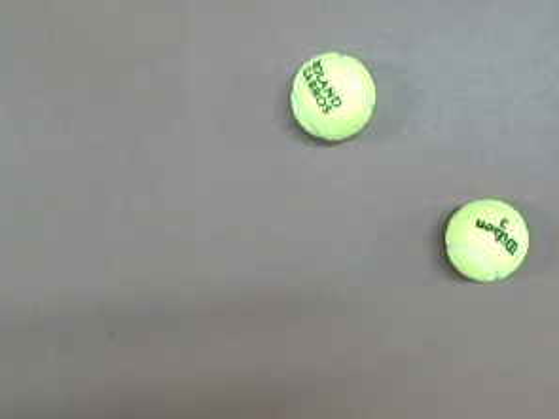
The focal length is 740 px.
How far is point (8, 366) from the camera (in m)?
0.66
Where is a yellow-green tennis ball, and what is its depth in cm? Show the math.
Pixel: (332, 88)
Opposite edges: (333, 54), (333, 141)
Span in the image = 141 - 54 = 87 px
True span ~ 6.7 cm
Depth = focal length * true span / span in the image = 740 * 6.7 / 87 = 57.0 cm
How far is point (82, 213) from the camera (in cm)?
63.9
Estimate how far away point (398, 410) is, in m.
0.67
